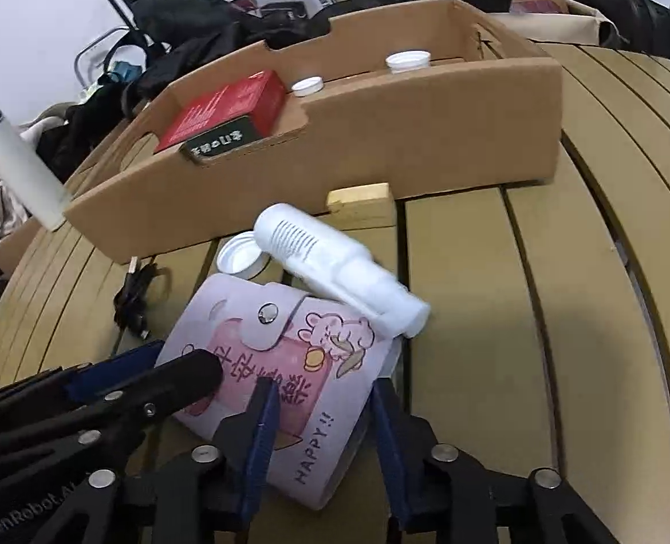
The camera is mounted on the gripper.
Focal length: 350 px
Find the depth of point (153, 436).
14.7 centimetres, roughly.
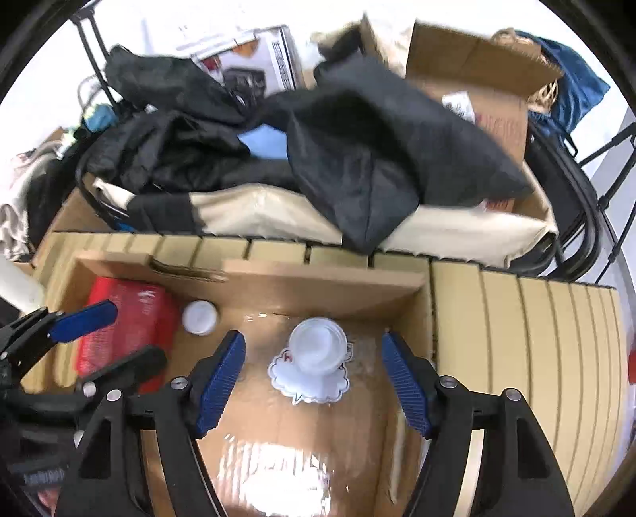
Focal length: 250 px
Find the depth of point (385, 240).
22.2 centimetres, roughly.
